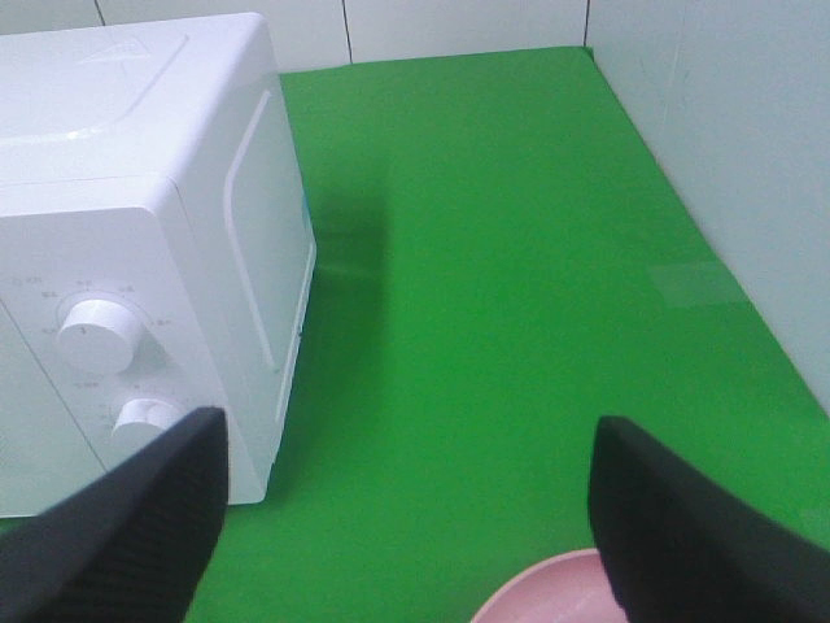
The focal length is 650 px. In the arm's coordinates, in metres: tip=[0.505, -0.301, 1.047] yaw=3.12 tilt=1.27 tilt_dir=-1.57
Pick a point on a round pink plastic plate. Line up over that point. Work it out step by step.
Round pink plastic plate: at (566, 589)
Spot straight below the gripper: below the image
Offset right in the image ≈ 0.075 m
Offset up in the image ≈ 0.114 m
Image right, in the arm's axes = (cos(yaw), sin(yaw)) = (cos(3.12), sin(3.12)) = (-1.000, 0.022)
Image up, in the arm's axes = (-sin(yaw), cos(yaw)) = (-0.022, -1.000)
Move = offset right × image right + offset up × image up = 0.075 × (-1.000, 0.022) + 0.114 × (-0.022, -1.000) = (-0.078, -0.112) m
Target = tip + move = (0.505, -0.301) + (-0.078, -0.112) = (0.427, -0.413) m
Length of the move = √((-0.078)² + (-0.112)²) = 0.136 m
Already lined up (within 0.02 m)? 0.136 ≥ 0.02, so no
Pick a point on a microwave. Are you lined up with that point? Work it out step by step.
Microwave: at (157, 236)
Spot straight below the gripper: below the image
Offset right in the image ≈ -0.119 m
Offset up in the image ≈ 0.175 m
Image right, in the arm's axes = (cos(yaw), sin(yaw)) = (cos(3.12), sin(3.12)) = (-1.000, 0.022)
Image up, in the arm's axes = (-sin(yaw), cos(yaw)) = (-0.022, -1.000)
Move = offset right × image right + offset up × image up = -0.119 × (-1.000, 0.022) + 0.175 × (-0.022, -1.000) = (0.115, -0.178) m
Target = tip + move = (0.505, -0.301) + (0.115, -0.178) = (0.620, -0.479) m
Length of the move = √(0.115² + (-0.178)²) = 0.212 m
Lined up (within 0.02 m)? 0.212 ≥ 0.02, so no
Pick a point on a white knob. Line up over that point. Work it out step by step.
White knob: at (99, 336)
Spot straight below the gripper: below the image
Offset right in the image ≈ -0.155 m
Offset up in the image ≈ 0.159 m
Image right, in the arm's axes = (cos(yaw), sin(yaw)) = (cos(3.12), sin(3.12)) = (-1.000, 0.022)
Image up, in the arm's axes = (-sin(yaw), cos(yaw)) = (-0.022, -1.000)
Move = offset right × image right + offset up × image up = -0.155 × (-1.000, 0.022) + 0.159 × (-0.022, -1.000) = (0.152, -0.162) m
Target = tip + move = (0.505, -0.301) + (0.152, -0.162) = (0.657, -0.463) m
Length of the move = √(0.152² + (-0.162)²) = 0.222 m
Already lined up (within 0.02 m)? 0.222 ≥ 0.02, so no
